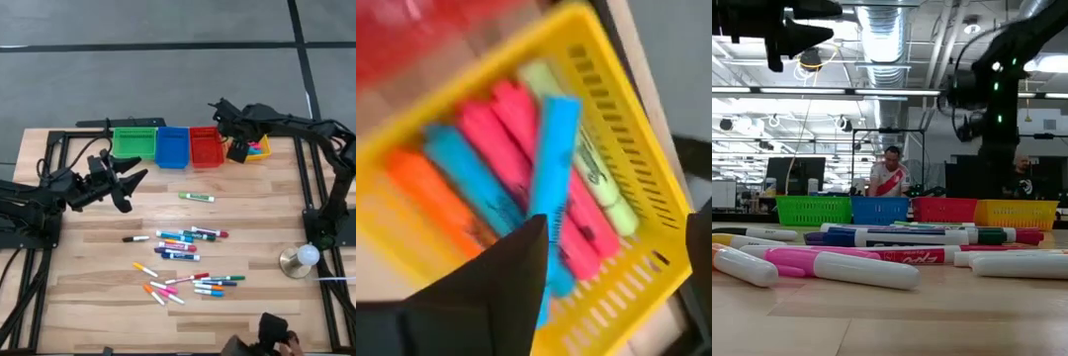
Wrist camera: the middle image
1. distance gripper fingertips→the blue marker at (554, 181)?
2.3 inches from the fingertips.
